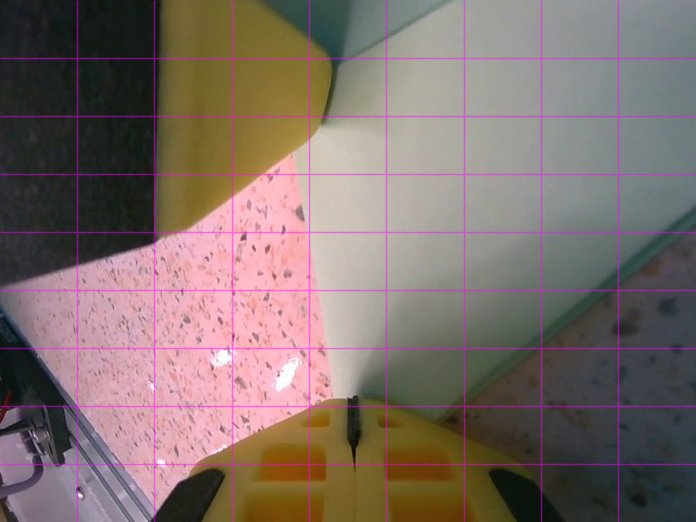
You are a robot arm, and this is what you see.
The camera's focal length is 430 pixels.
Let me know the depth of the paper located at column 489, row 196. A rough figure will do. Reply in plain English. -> The depth is 7 cm.
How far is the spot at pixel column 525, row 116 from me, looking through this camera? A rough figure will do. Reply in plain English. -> 6 cm or so.
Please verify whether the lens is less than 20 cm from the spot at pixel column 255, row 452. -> Yes.
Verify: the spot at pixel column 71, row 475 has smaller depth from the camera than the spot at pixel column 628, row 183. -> No.
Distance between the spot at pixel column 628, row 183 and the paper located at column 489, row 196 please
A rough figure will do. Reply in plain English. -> Close to 2 cm.
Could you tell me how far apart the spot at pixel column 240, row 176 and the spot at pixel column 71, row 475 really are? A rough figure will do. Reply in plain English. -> About 37 cm, straight-line.
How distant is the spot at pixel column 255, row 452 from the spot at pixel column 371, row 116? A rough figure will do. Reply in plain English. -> Best guess: 6 cm.
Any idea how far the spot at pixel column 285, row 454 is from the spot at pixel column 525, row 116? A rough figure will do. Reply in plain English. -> My estimate is 6 cm.
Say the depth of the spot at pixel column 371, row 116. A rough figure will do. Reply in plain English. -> Approximately 8 cm.
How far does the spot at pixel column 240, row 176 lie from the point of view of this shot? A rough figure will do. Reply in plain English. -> 6 cm, roughly.
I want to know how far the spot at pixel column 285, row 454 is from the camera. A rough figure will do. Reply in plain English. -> It's 7 cm away.
